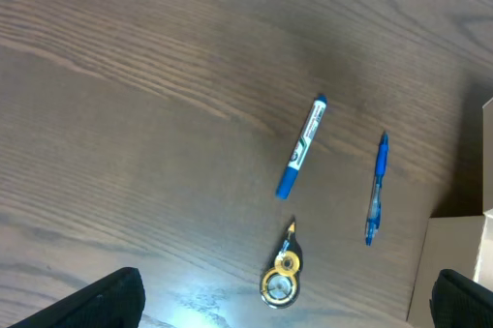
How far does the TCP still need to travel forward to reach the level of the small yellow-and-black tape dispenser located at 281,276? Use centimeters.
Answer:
approx. 20.4 centimeters
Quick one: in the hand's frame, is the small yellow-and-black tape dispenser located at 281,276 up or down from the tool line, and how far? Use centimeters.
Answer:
down: 19.3 centimeters
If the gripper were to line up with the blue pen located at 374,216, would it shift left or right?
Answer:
right
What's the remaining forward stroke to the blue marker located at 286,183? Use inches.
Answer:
approx. 10.5 inches
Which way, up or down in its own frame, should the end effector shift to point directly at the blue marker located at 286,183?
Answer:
down
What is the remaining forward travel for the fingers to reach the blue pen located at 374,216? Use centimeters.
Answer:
approx. 26.0 centimeters
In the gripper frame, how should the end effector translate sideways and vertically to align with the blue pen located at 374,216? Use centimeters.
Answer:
right: 11.1 centimeters, then down: 14.8 centimeters
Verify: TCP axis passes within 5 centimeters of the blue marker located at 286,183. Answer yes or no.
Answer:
no
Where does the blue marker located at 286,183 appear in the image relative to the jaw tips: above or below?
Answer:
above
